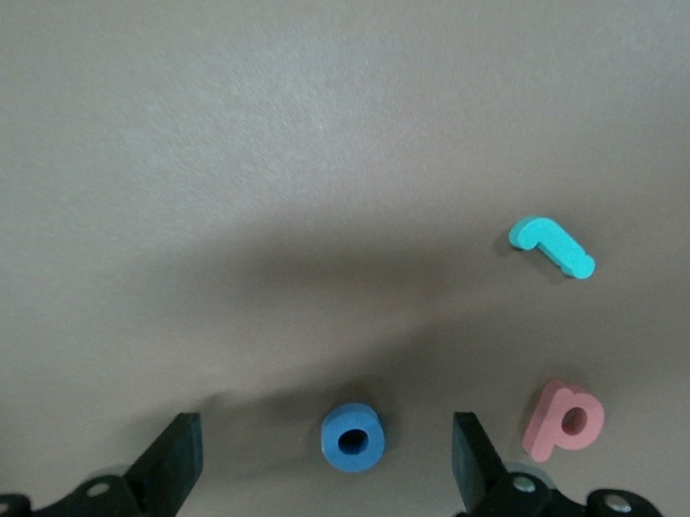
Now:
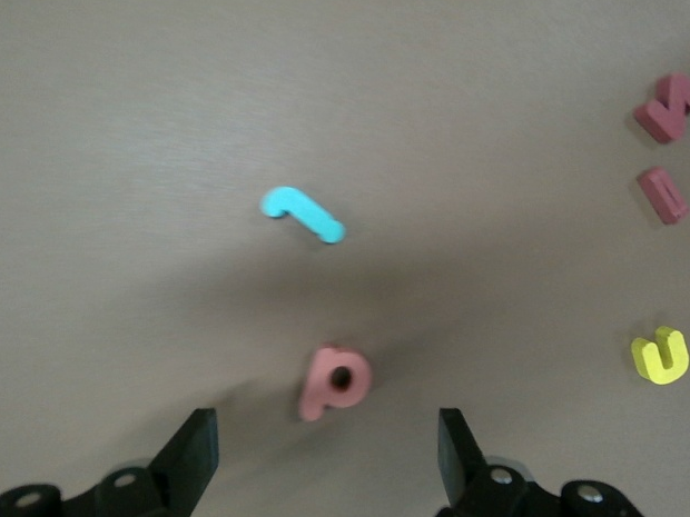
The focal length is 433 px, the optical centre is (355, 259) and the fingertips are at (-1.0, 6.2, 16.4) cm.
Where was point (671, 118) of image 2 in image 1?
out of view
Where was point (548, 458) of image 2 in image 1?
out of view
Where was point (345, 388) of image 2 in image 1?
[575, 431]
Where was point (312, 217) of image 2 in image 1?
[563, 250]
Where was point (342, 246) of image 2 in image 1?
[587, 281]
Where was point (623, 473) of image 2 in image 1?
out of view
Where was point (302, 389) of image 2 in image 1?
[528, 426]
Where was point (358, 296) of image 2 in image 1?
[595, 334]
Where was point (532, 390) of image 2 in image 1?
out of view
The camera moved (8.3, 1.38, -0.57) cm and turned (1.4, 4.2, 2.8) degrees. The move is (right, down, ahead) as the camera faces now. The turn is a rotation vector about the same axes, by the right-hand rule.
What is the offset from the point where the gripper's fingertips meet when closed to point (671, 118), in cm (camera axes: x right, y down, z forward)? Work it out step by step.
Match in image 1: out of view, so can't triangulate
Estimated depth ≈ 19.2 cm
Right of the camera ≈ 14.2 cm
Down from the camera ≈ -6.3 cm
Offset = (right, down, depth) - fingertips = (14.2, -6.3, 19.2) - (-1.0, 6.2, 16.4) = (15.2, -12.5, 2.8) cm
Between the fingers? no
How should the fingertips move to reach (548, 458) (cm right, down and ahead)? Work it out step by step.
Match in image 1: out of view, so can't triangulate
Estimated depth ≈ 20.6 cm
Right of the camera ≈ 9.3 cm
Down from the camera ≈ 9.6 cm
Offset = (right, down, depth) - fingertips = (9.3, 9.6, 20.6) - (-1.0, 6.2, 16.4) = (10.3, 3.4, 4.2) cm
Between the fingers? no
